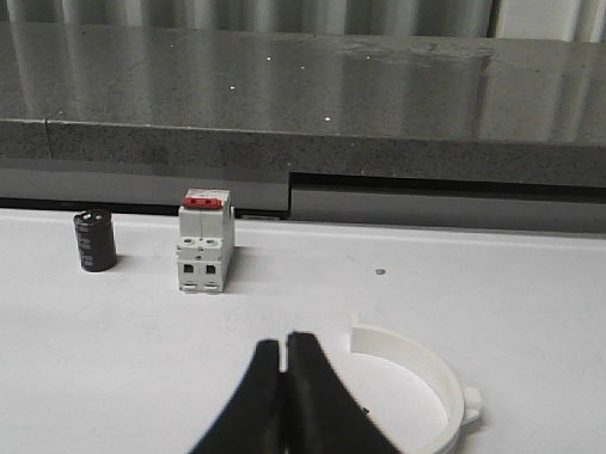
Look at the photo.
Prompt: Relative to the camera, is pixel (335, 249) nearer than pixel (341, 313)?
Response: No.

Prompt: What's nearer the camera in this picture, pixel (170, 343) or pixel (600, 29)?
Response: Pixel (170, 343).

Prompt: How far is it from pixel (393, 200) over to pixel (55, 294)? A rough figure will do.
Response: ~32 centimetres.

